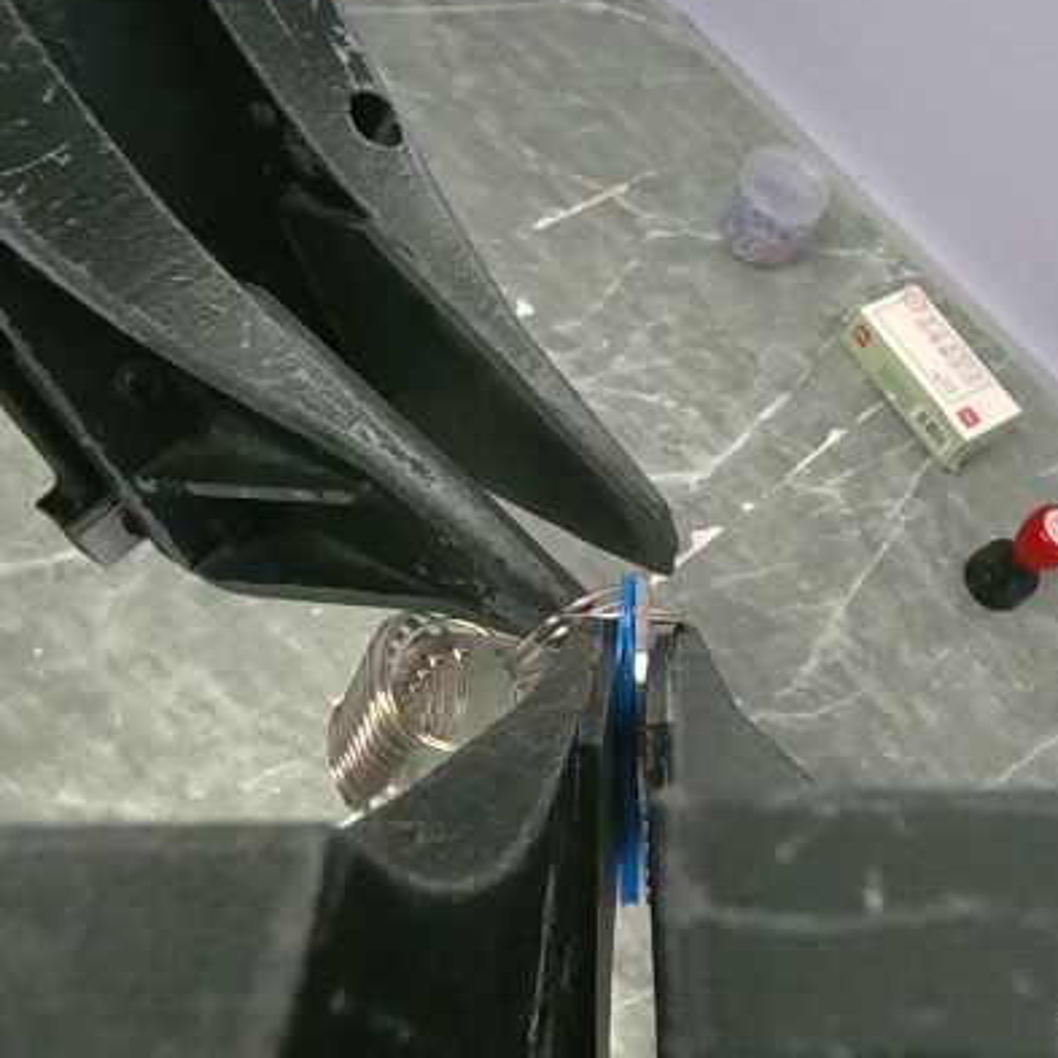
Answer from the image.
Operator: Horizontal direction for moving the red-and-black knob to the small cup? (left/right)
Robot: left
Operator: Is a finger opening of 40 mm wide enough for the small cup? Write 1 for yes and 0 for no.
Robot: 0
Operator: How far should the red-and-black knob @ (1024, 553) move left/right, up/down and forward/back, in the camera's frame, to reach where the small box @ (935, 375) is?
Robot: left by 36 mm, up by 108 mm, forward by 62 mm
Operator: Is the width of the small box @ (935, 375) smaller than 100 mm? Write 1 for yes and 0 for no.
Robot: 1
Operator: Ignoring horizontal offset, is the small cup down or up from the small box @ (935, 375) in the frame?
Robot: up
